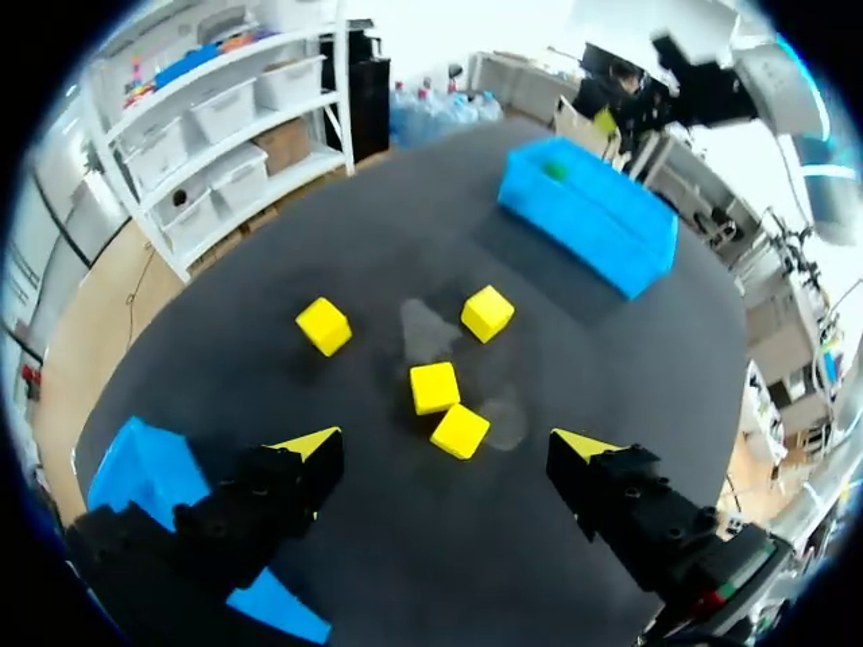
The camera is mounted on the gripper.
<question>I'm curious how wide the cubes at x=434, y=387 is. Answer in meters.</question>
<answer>0.033 meters, roughly.</answer>
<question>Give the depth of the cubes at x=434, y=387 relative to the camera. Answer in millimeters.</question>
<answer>199 millimeters, roughly.</answer>
